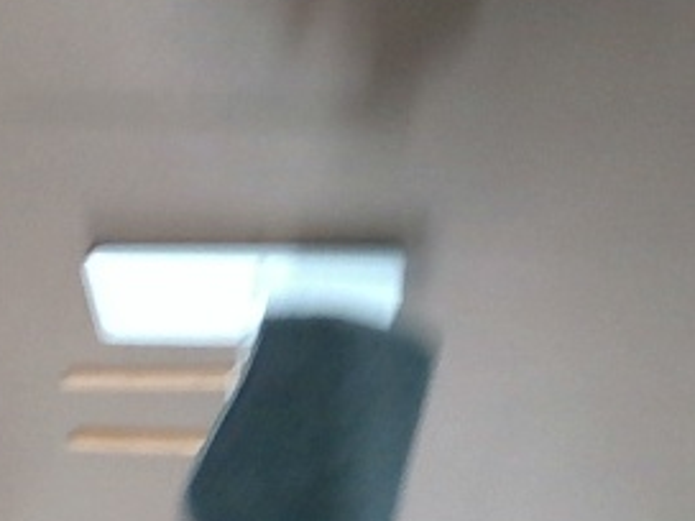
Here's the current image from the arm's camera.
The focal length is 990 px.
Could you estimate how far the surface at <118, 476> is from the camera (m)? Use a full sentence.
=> The surface at <118, 476> sits 0.974 m from the camera.
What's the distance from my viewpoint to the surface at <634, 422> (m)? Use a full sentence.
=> The camera is separated from the surface at <634, 422> by 0.904 m.
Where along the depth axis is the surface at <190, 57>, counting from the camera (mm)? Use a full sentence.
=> In camera coordinates, the surface at <190, 57> has a depth of 600 mm.
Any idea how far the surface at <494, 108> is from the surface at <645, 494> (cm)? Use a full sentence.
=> Measured in 3D, the distance from the surface at <494, 108> to the surface at <645, 494> is 52.7 cm.
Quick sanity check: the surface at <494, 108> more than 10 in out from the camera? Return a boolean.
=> True
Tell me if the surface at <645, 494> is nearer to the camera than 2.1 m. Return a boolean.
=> True
